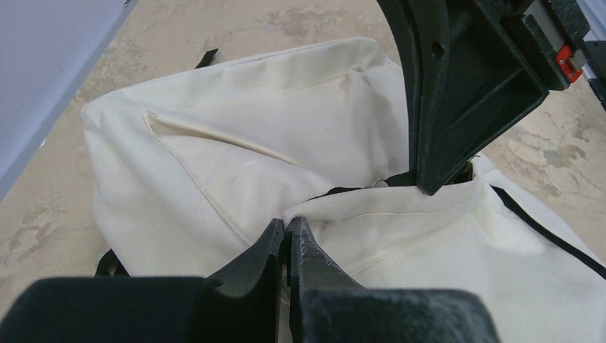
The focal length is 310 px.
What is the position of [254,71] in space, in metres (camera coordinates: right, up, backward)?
(-0.049, 0.095, -0.281)

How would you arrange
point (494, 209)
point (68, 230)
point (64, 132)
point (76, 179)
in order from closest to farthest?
point (494, 209) → point (68, 230) → point (76, 179) → point (64, 132)

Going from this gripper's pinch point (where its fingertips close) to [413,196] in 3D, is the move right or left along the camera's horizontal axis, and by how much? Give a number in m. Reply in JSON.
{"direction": "right", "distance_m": 0.071}

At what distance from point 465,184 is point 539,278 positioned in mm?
106

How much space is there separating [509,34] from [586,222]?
0.885ft

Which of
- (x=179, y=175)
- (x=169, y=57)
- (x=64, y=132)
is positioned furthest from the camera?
(x=169, y=57)

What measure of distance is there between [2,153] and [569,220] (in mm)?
642

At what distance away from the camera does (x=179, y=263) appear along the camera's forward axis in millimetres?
189

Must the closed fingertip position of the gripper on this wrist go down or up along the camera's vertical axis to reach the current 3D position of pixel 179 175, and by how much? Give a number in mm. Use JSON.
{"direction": "up", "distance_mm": 24}

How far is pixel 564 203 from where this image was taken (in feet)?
1.031

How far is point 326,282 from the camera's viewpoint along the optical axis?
0.076 metres

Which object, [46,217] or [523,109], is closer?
[523,109]

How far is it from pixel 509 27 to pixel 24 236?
1.444 feet

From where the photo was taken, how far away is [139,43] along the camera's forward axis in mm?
486

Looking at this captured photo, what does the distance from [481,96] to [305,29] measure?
395 millimetres

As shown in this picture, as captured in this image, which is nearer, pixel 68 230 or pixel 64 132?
pixel 68 230

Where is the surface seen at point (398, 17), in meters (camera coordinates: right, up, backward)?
(0.048, 0.083, -0.161)

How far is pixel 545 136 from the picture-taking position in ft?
1.188

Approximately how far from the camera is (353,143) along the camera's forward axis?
11.38 inches

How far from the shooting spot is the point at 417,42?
15.8cm

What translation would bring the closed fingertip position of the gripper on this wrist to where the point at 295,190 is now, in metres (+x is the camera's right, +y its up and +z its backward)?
(0.001, 0.016, -0.024)

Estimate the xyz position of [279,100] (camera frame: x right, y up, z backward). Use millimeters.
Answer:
(-27, 72, -299)

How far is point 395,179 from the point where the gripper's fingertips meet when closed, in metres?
0.071

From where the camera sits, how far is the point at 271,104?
0.294 metres

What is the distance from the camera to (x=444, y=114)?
0.163 m

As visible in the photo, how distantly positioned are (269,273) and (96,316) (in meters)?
0.056

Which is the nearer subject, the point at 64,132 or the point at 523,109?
the point at 523,109
